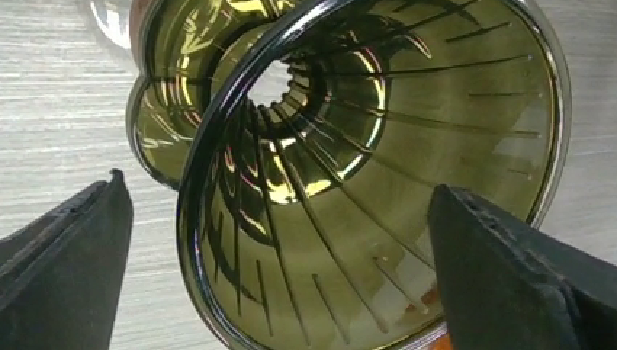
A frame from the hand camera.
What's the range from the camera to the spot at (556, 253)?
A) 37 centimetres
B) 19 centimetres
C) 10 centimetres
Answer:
C
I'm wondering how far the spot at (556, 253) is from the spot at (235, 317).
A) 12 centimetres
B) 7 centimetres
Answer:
B
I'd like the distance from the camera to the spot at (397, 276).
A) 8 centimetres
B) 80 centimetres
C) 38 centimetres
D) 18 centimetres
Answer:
D
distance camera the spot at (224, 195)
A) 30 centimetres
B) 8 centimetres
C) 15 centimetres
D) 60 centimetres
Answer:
C
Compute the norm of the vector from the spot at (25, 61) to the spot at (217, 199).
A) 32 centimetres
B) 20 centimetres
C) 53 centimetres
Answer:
B
